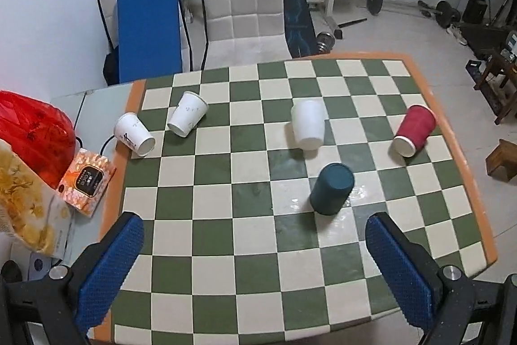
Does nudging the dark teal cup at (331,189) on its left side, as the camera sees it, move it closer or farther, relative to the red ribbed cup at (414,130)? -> closer
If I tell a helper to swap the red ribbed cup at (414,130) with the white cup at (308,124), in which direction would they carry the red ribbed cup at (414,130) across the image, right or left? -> left
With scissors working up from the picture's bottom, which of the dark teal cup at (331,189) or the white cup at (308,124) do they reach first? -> the dark teal cup
